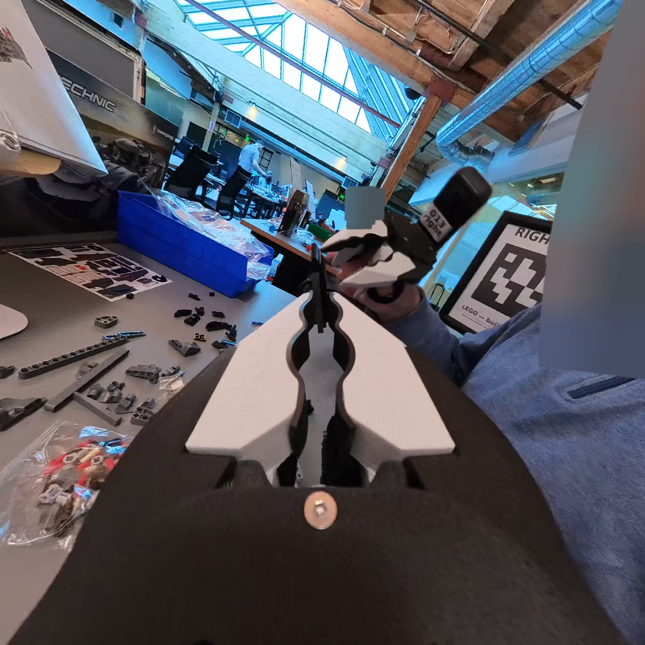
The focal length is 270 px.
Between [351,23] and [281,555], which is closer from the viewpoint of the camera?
[281,555]

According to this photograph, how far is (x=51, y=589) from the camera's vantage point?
43mm

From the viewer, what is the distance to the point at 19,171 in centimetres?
24.5

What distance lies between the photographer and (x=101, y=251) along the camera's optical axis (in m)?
0.50

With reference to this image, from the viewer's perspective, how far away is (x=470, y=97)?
347.1 centimetres

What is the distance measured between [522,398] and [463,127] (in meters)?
4.21

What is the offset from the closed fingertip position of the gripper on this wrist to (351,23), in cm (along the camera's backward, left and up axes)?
(-313.0, -34.8, 361.6)

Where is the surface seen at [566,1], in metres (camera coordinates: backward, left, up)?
(-2.375, -2.145, 2.820)

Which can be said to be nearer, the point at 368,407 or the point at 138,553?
the point at 138,553

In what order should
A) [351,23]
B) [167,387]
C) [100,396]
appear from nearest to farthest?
[100,396] < [167,387] < [351,23]

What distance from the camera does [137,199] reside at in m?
0.58

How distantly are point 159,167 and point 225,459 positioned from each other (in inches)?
31.83

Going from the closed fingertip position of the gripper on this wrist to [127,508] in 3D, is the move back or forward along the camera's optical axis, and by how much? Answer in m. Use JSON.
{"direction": "back", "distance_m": 0.099}

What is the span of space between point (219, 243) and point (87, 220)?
257 millimetres

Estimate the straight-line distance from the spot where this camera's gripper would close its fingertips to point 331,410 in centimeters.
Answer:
30.4

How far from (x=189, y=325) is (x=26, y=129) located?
0.27 meters

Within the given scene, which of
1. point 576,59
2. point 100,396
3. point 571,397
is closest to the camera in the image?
point 571,397

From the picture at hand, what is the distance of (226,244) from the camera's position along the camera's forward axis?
0.55 meters

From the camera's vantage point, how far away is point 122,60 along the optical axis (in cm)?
67.9

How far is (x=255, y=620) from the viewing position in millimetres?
38

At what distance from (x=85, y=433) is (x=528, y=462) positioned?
367mm

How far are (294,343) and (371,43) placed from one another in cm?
477.6

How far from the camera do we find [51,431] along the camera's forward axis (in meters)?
0.22

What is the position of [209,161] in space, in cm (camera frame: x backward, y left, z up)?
(-231.1, 96.3, 137.9)

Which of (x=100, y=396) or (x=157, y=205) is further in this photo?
(x=157, y=205)

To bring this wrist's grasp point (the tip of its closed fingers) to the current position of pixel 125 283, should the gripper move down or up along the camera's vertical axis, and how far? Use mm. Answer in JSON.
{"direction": "up", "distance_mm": 50}

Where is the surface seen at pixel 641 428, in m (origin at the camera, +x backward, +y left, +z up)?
(-0.188, -0.221, -0.073)
